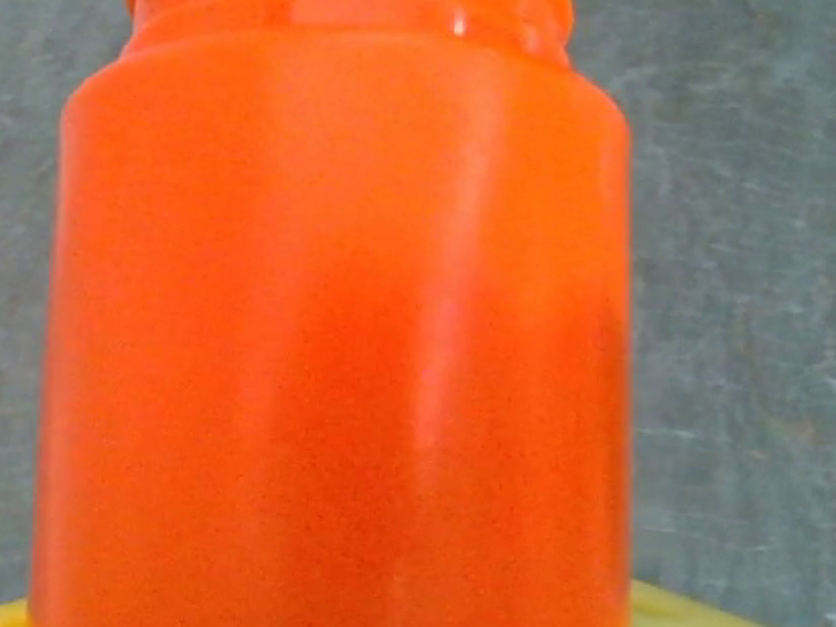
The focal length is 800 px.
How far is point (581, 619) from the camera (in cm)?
5.8
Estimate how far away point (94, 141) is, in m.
0.062
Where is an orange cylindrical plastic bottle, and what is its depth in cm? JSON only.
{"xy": [331, 579], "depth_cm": 5.3}
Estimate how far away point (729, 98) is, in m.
0.452
